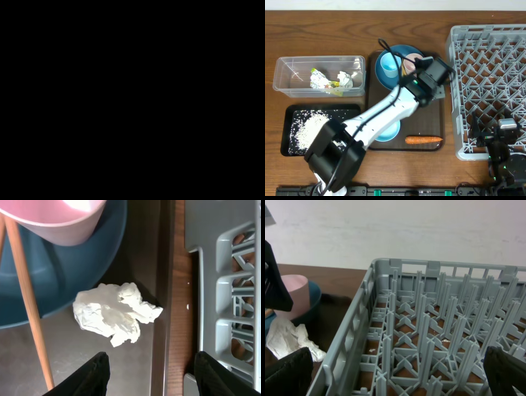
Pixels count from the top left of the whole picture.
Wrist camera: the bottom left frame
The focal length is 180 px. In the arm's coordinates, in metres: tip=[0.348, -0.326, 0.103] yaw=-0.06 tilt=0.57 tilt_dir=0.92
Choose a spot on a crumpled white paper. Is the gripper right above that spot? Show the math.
Crumpled white paper: at (115, 313)
Where the gripper would land: (121, 334)
Gap right in the picture ≈ -0.008 m
Gap up in the picture ≈ 0.020 m
Picture right, in the arm's axes = (cos(yaw), sin(yaw)) = (cos(-0.06), sin(-0.06)) = (0.998, -0.060)
Picture up, in the arm's axes = (-sin(yaw), cos(yaw)) = (0.060, 0.998)
Move = gap right × picture right + gap up × picture up = -0.008 × (0.998, -0.060) + 0.020 × (0.060, 0.998) = (-0.007, 0.020) m
New position = tip + move = (0.348, -0.326) + (-0.007, 0.020) = (0.341, -0.306) m
Length of the move = √((-0.007)² + 0.020²) = 0.021 m
Lined up (within 0.02 m)? 0.021 ≥ 0.02, so no
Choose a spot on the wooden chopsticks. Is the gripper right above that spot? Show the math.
Wooden chopsticks: at (28, 309)
Where the gripper would land: (121, 334)
Gap right in the picture ≈ -0.071 m
Gap up in the picture ≈ 0.025 m
Picture right, in the arm's axes = (cos(yaw), sin(yaw)) = (cos(-0.06), sin(-0.06)) = (0.998, -0.060)
Picture up, in the arm's axes = (-sin(yaw), cos(yaw)) = (0.060, 0.998)
Move = gap right × picture right + gap up × picture up = -0.071 × (0.998, -0.060) + 0.025 × (0.060, 0.998) = (-0.069, 0.029) m
New position = tip + move = (0.348, -0.326) + (-0.069, 0.029) = (0.279, -0.297) m
Length of the move = √((-0.069)² + 0.029²) = 0.075 m
Lined up (within 0.02 m)? 0.075 ≥ 0.02, so no
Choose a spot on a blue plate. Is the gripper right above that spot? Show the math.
Blue plate: at (83, 276)
Where the gripper would land: (121, 334)
Gap right in the picture ≈ -0.035 m
Gap up in the picture ≈ 0.053 m
Picture right, in the arm's axes = (cos(yaw), sin(yaw)) = (cos(-0.06), sin(-0.06)) = (0.998, -0.060)
Picture up, in the arm's axes = (-sin(yaw), cos(yaw)) = (0.060, 0.998)
Move = gap right × picture right + gap up × picture up = -0.035 × (0.998, -0.060) + 0.053 × (0.060, 0.998) = (-0.032, 0.055) m
New position = tip + move = (0.348, -0.326) + (-0.032, 0.055) = (0.316, -0.271) m
Length of the move = √((-0.032)² + 0.055²) = 0.064 m
Lined up (within 0.02 m)? 0.064 ≥ 0.02, so no
